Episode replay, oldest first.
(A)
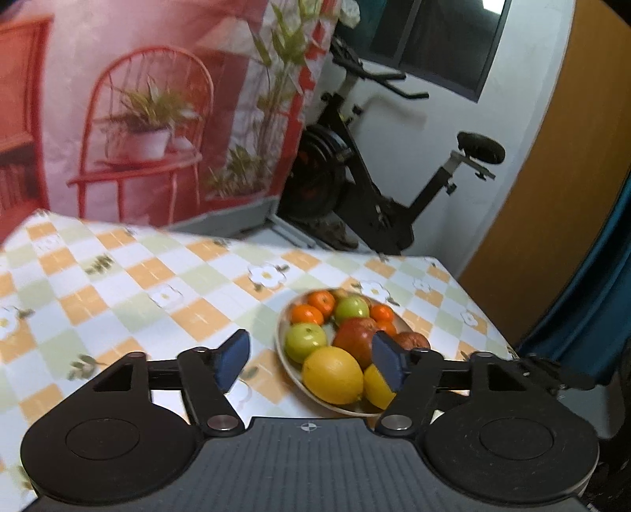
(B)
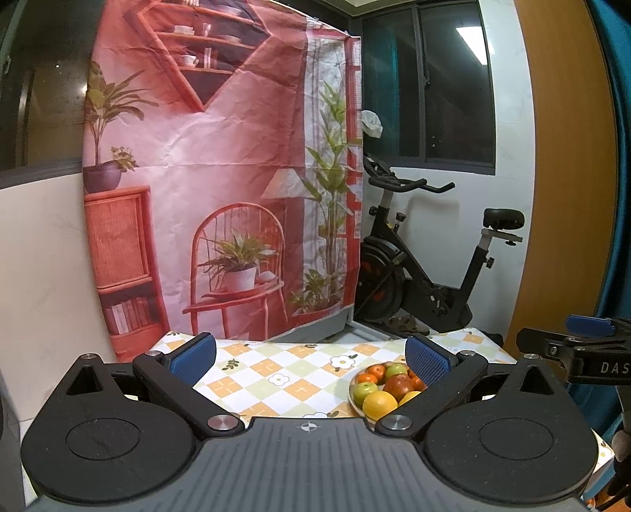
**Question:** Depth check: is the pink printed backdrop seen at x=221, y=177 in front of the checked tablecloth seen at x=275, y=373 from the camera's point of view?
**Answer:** no

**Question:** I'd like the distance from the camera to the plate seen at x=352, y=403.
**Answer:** The z-distance from the camera to the plate seen at x=352, y=403 is 18.6 in.

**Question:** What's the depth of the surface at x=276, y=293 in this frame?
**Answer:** From the lens, the surface at x=276, y=293 is about 48.6 in away.

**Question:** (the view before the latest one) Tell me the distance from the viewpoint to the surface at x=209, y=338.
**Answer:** The camera's distance to the surface at x=209, y=338 comes out to 12.4 in.

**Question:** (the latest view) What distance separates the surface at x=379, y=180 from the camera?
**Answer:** From where the picture was taken, the surface at x=379, y=180 is about 51.3 in away.

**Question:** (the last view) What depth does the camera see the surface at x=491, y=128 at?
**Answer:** The surface at x=491, y=128 is at a depth of 49.4 in.

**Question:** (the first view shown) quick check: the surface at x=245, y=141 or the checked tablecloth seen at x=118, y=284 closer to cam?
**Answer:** When the surface at x=245, y=141 and the checked tablecloth seen at x=118, y=284 are compared by distance to the camera, the closer is the checked tablecloth seen at x=118, y=284.

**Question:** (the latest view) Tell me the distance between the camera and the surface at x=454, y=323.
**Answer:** The estimated depth of the surface at x=454, y=323 from the camera is 51.8 in.

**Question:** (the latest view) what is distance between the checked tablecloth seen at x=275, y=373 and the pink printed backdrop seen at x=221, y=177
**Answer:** The distance from the checked tablecloth seen at x=275, y=373 to the pink printed backdrop seen at x=221, y=177 is 26.4 in.

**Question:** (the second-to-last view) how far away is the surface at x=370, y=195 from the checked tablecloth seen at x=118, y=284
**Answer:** The actual distance between the checked tablecloth seen at x=118, y=284 and the surface at x=370, y=195 is close to 35.7 in.

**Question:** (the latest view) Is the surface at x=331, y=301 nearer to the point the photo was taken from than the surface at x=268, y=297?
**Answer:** no

